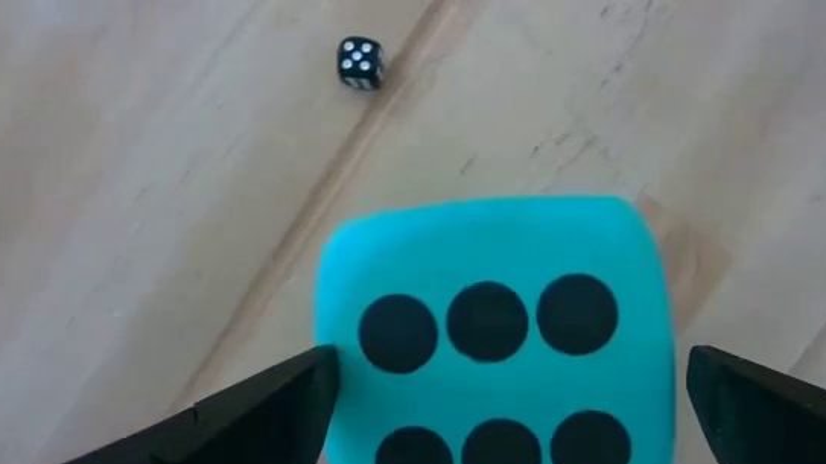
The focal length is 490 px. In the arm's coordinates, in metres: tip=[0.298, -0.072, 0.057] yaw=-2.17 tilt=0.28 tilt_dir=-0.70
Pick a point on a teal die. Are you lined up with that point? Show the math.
Teal die: at (492, 303)
Spot straight below the gripper: (517, 363)
Offset right in the image: about -0.006 m
Offset up in the image: about 0.014 m
Image right, in the arm's axes = (cos(yaw), sin(yaw)) = (cos(-2.17), sin(-2.17)) = (-0.564, -0.826)
Image up, in the arm's axes = (-sin(yaw), cos(yaw)) = (0.826, -0.564)
Move = offset right * image right + offset up * image up = -0.006 * (-0.564, -0.826) + 0.014 * (0.826, -0.564) = (0.015, -0.003) m
Goal = tip + move = (0.298, -0.072) + (0.015, -0.003) = (0.313, -0.075) m
Length of the move = sqrt(0.015^2 + (-0.003)^2) = 0.015 m
Lined up (within 0.02 m)? 0.015 < 0.02, so yes
